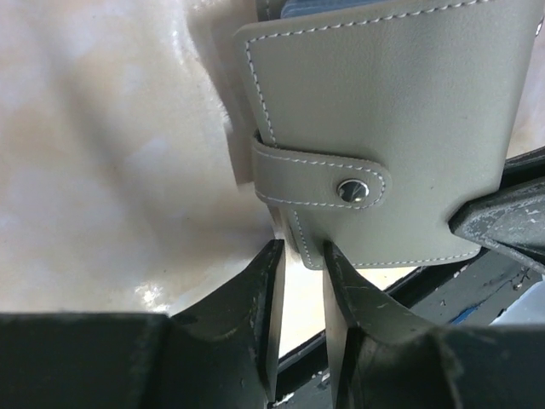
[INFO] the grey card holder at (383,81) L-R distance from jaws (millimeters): 24 right
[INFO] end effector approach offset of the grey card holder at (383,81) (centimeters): 1.4
